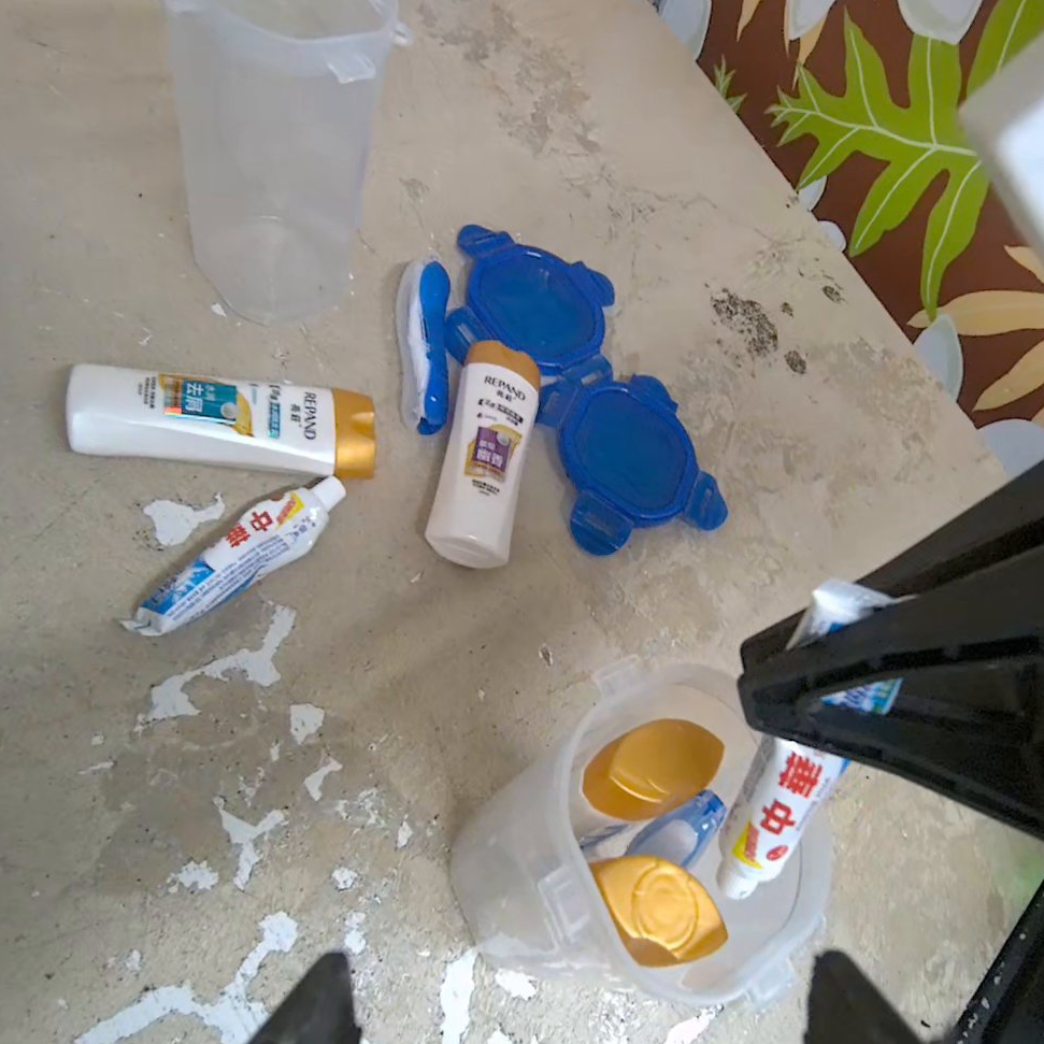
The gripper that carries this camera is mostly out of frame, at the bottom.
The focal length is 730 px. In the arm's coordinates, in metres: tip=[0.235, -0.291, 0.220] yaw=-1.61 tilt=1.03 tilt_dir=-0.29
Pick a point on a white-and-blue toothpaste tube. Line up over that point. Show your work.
White-and-blue toothpaste tube: pixel (277, 529)
Where the gripper would land: (361, 1013)
Offset right in the picture: about -0.062 m
Offset up in the picture: about 0.168 m
Picture right, in the arm's axes = (cos(yaw), sin(yaw)) = (cos(-1.61), sin(-1.61)) = (-0.039, -0.999)
Picture up, in the arm's axes = (-sin(yaw), cos(yaw)) = (0.999, -0.039)
Move = offset right * picture right + offset up * picture up = -0.062 * (-0.039, -0.999) + 0.168 * (0.999, -0.039) = (0.170, 0.055) m
New position = tip + move = (0.235, -0.291) + (0.170, 0.055) = (0.405, -0.236) m
Length of the move = sqrt(0.170^2 + 0.055^2) = 0.179 m
Already lined up (within 0.02 m)? 0.179 >= 0.02, so no
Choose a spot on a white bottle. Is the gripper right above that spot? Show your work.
White bottle: pixel (499, 376)
Where the gripper would land: (361, 1013)
Offset right in the picture: about 0.025 m
Offset up in the picture: about 0.268 m
Picture right, in the arm's axes = (cos(yaw), sin(yaw)) = (cos(-1.61), sin(-1.61)) = (-0.039, -0.999)
Picture up, in the arm's axes = (-sin(yaw), cos(yaw)) = (0.999, -0.039)
Move = offset right * picture right + offset up * picture up = 0.025 * (-0.039, -0.999) + 0.268 * (0.999, -0.039) = (0.267, -0.035) m
New position = tip + move = (0.235, -0.291) + (0.267, -0.035) = (0.502, -0.326) m
Length of the move = sqrt(0.267^2 + (-0.035)^2) = 0.269 m
Lined up (within 0.02 m)? 0.269 >= 0.02, so no
